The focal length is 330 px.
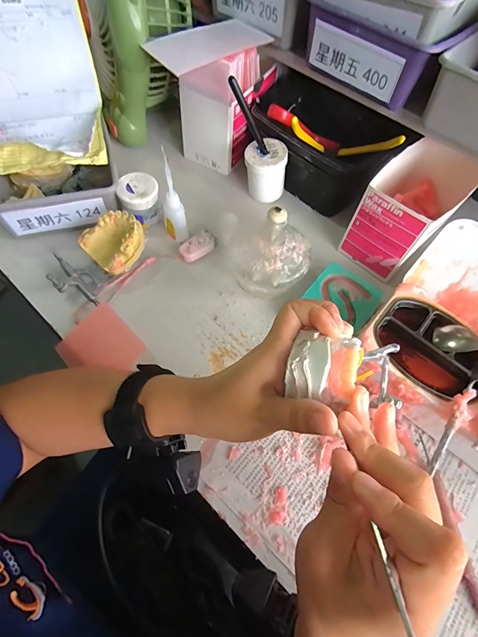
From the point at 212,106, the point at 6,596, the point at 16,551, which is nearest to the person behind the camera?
the point at 6,596

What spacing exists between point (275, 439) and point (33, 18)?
0.559 meters

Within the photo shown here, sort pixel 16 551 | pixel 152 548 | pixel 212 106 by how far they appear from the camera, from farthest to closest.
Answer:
pixel 212 106 > pixel 152 548 > pixel 16 551

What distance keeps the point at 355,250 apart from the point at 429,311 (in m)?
0.126

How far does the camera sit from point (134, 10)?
1.237ft

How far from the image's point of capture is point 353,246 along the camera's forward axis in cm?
42.5

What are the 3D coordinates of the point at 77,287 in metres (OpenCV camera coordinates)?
(-0.184, -0.035, 0.370)

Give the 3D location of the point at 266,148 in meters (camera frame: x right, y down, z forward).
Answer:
(0.038, -0.229, 0.438)

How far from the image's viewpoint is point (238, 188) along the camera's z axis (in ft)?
1.639

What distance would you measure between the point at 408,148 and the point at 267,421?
1.296ft

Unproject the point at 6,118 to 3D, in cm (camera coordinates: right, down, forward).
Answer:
(-28.7, -24.8, 40.2)

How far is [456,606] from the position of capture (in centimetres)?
26.5

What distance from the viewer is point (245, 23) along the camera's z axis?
450mm

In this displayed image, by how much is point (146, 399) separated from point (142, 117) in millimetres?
443

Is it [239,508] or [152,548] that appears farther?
[152,548]

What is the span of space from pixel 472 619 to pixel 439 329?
24.6 cm

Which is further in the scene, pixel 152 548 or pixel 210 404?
pixel 152 548

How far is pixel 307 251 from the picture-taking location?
0.368 meters

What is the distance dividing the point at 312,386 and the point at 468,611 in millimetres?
252

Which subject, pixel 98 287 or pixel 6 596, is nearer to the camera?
pixel 6 596

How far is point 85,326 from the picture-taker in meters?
0.347

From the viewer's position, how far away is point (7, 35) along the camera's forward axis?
1.274ft

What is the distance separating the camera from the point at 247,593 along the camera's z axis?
0.794ft
